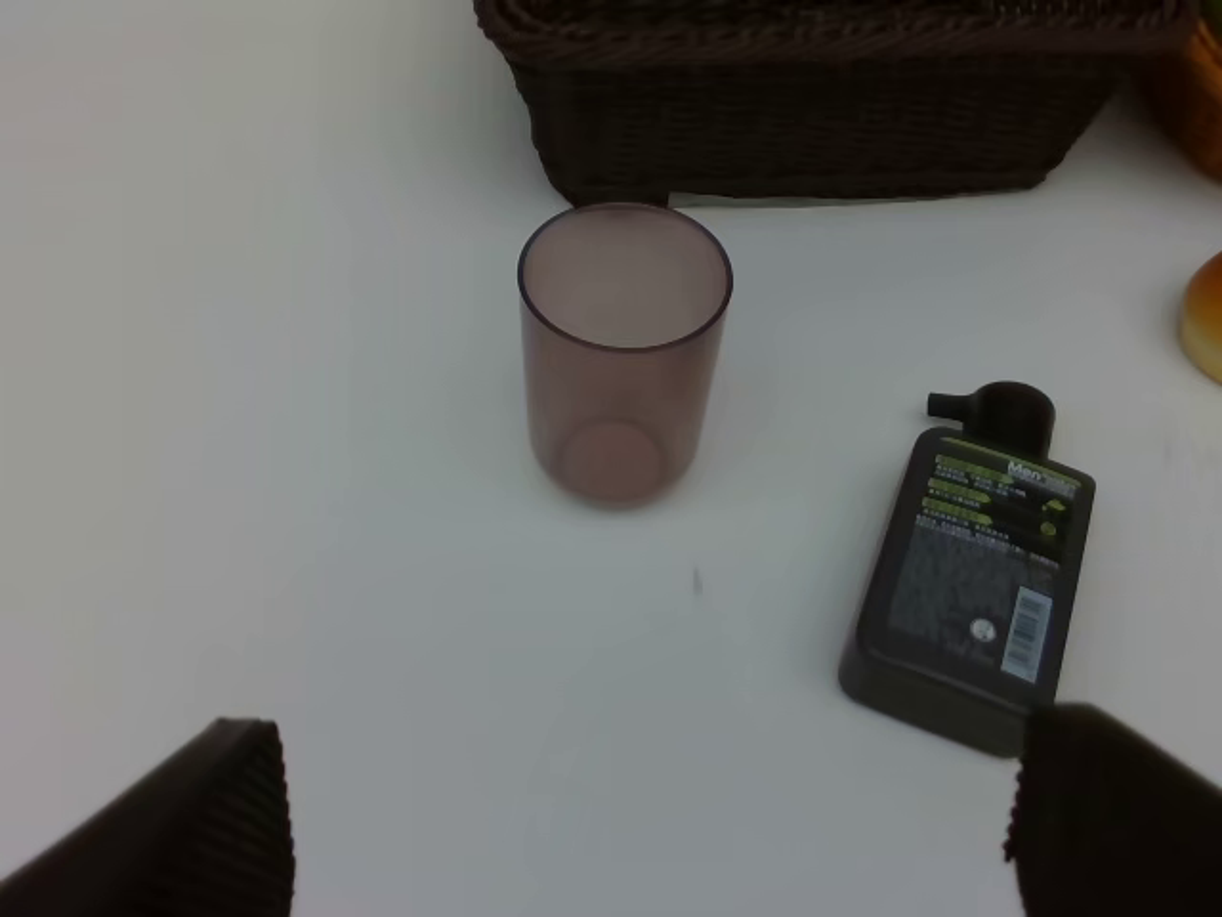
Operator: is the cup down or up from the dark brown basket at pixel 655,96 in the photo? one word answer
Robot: down
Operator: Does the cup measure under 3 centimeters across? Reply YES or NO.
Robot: NO
